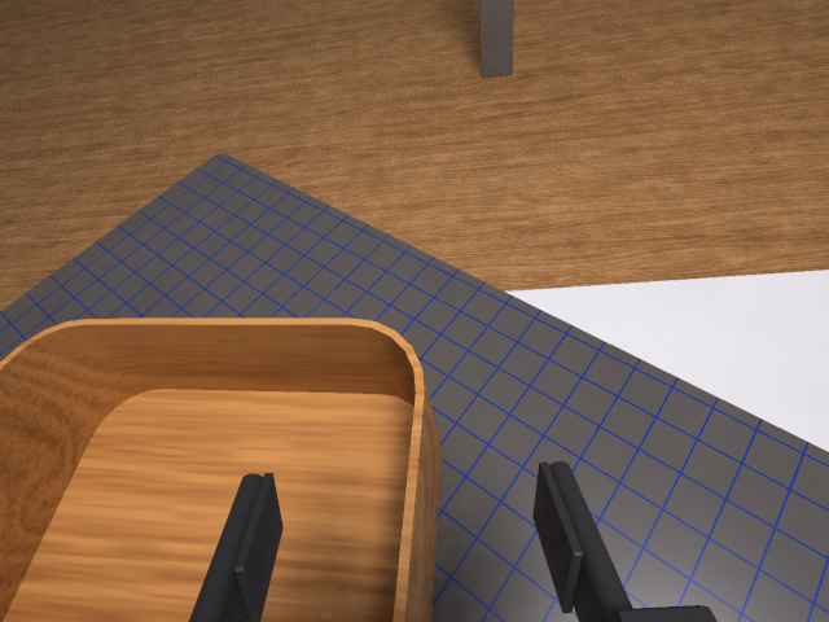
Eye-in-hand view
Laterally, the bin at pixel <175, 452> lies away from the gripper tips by 13.8 cm left.
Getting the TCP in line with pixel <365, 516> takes 2.1 cm left and 11.6 cm down.
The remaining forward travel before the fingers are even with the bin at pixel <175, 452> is 14.4 cm.
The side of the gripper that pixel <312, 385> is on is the left.
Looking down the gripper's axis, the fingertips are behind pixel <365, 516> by 9.7 cm.
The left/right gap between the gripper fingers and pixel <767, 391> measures 20.3 cm right.
